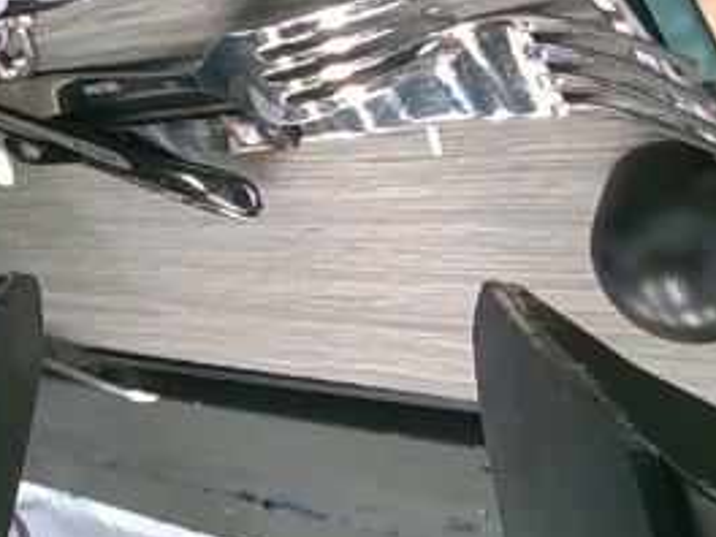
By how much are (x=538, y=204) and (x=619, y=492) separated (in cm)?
14.5

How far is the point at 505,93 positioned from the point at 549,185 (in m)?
0.027

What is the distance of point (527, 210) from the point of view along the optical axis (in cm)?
23.4

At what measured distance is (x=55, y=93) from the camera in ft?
0.906

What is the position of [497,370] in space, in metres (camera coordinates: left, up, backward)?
(-0.017, -0.012, -0.137)

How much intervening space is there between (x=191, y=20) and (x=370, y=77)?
0.166ft

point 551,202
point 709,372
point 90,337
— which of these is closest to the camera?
point 551,202

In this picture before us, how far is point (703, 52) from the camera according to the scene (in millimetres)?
173

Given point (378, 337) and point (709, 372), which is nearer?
point (709, 372)

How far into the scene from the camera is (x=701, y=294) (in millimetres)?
196

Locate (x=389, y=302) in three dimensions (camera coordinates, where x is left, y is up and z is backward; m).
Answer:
(-0.008, -0.008, -0.288)

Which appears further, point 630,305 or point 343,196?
point 343,196

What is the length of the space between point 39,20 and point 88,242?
0.101 metres

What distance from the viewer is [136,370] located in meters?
0.412

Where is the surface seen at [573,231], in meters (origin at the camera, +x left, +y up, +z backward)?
(-0.046, 0.008, -0.233)

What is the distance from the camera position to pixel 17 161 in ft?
0.998

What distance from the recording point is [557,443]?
0.110m

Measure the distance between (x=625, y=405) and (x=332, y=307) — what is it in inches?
8.23

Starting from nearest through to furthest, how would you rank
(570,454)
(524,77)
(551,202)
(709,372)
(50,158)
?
1. (570,454)
2. (524,77)
3. (551,202)
4. (709,372)
5. (50,158)

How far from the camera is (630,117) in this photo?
20.1 centimetres

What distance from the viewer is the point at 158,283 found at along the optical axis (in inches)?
13.55

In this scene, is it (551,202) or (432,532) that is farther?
(432,532)
